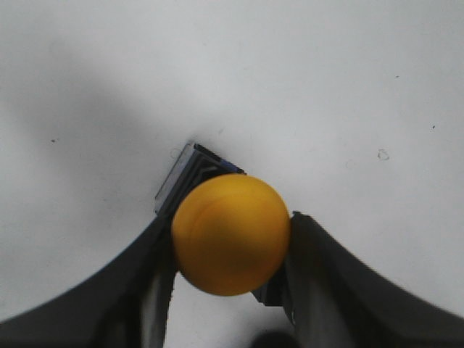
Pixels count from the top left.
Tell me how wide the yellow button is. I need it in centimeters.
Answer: 3.9 cm
